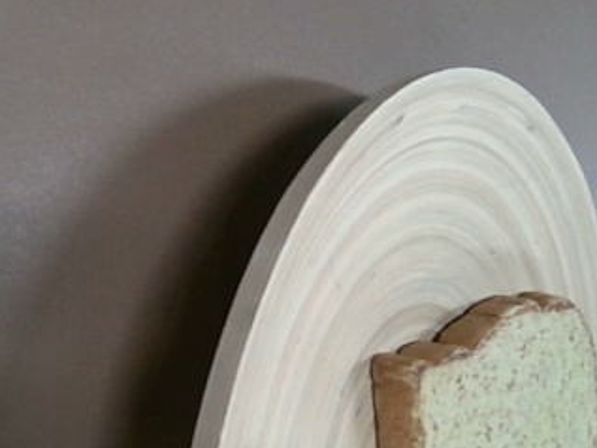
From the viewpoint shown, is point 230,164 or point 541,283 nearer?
point 230,164

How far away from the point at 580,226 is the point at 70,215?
250 millimetres

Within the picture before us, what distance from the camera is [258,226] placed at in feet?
0.792

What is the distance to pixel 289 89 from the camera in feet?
0.843

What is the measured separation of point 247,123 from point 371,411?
4.28 inches

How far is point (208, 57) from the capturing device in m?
0.226

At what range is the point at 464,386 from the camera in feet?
0.887

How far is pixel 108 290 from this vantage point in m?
0.192

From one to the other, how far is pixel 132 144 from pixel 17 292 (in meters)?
0.054

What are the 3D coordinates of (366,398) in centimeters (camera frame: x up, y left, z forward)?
(-6.0, -2.3, 25.4)

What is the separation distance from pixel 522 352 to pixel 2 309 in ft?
0.697

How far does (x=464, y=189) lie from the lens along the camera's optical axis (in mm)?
285

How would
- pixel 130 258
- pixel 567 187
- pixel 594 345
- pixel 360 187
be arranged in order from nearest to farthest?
pixel 130 258
pixel 360 187
pixel 567 187
pixel 594 345

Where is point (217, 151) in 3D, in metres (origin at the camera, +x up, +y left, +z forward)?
(0.022, 0.026, 0.228)

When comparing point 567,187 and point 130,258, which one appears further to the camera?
point 567,187

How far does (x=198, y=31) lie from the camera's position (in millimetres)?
223

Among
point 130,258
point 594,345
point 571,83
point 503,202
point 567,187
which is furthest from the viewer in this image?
point 571,83

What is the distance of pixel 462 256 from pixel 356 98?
0.244ft

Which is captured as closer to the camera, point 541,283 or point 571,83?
point 541,283

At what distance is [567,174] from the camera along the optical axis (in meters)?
0.333

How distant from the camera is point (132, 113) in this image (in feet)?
0.660

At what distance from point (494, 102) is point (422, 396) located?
0.362ft

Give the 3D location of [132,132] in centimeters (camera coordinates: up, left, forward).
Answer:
(2.5, 4.6, 20.1)
